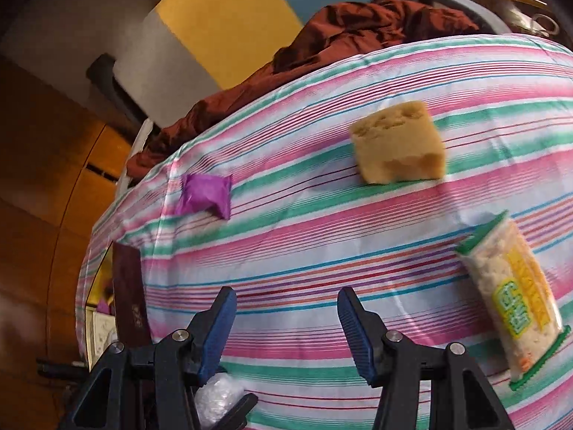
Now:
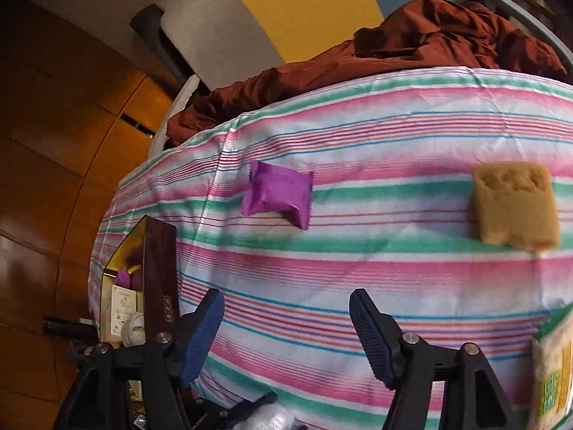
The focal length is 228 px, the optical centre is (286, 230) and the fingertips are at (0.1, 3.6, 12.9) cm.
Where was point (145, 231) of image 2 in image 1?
[113, 256]
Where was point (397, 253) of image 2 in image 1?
[298, 216]
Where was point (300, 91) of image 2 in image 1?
[225, 115]
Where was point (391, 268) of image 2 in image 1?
[294, 229]
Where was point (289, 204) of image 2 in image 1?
[210, 200]
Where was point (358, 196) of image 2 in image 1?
[264, 182]
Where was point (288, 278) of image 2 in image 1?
[219, 260]
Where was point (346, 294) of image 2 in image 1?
[262, 261]
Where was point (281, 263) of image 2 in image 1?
[214, 250]
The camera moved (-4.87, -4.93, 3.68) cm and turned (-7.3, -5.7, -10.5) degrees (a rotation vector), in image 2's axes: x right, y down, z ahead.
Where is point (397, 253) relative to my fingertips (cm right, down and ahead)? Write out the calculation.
Same point in image 1: (298, 216)
Lens distortion: too large to triangulate
Depth by eye ≈ 15.3 cm
Right of the camera ≈ 8.2 cm
Down from the camera ≈ 1.7 cm
From the fingertips = (right, down, depth) − fingertips = (8.2, 1.7, 15.3) − (0.1, 3.6, 12.9) = (8.1, -1.9, 2.4) cm
Between the fingers? no
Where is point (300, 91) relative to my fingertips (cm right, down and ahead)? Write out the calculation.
Same point in image 1: (225, 115)
Lens distortion: too large to triangulate
Depth by eye ≈ 26.9 cm
Right of the camera ≈ 2.0 cm
Down from the camera ≈ -18.8 cm
From the fingertips = (right, down, depth) − fingertips = (2.0, -18.8, 26.9) − (0.1, 3.6, 12.9) = (1.9, -22.4, 14.0) cm
Between the fingers? no
